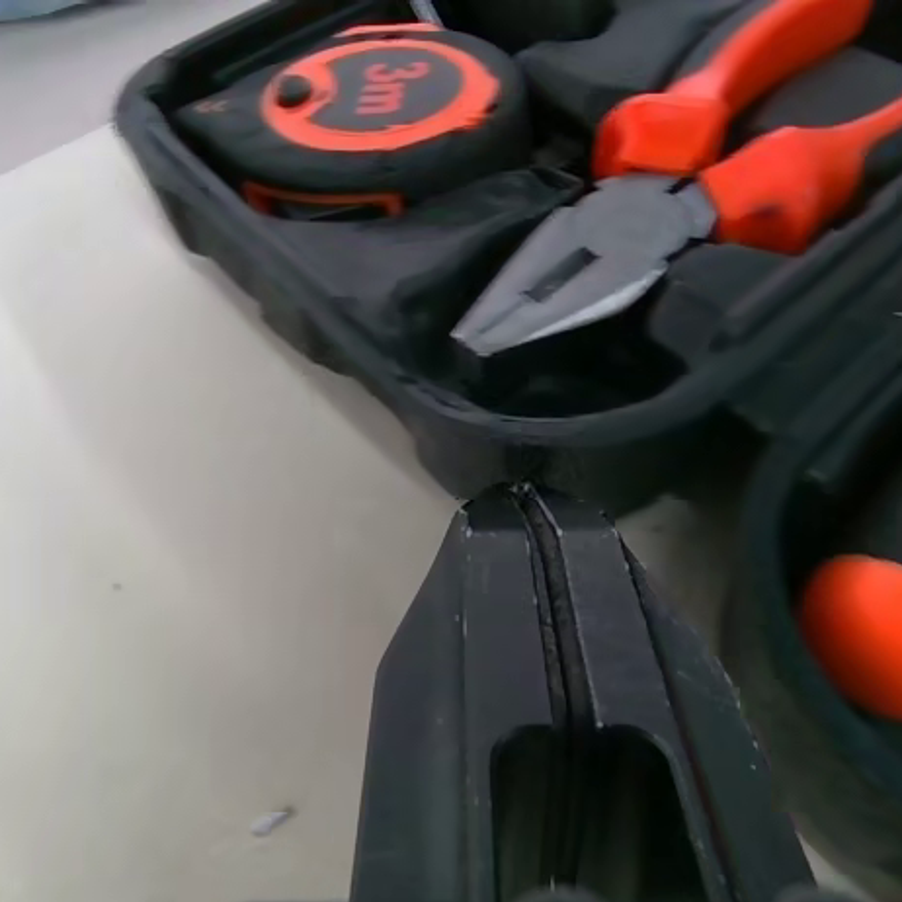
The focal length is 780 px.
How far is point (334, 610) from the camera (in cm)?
11.2
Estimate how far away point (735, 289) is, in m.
0.110
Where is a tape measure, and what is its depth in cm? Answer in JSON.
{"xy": [391, 116], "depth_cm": 13.9}
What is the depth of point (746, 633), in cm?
8.4
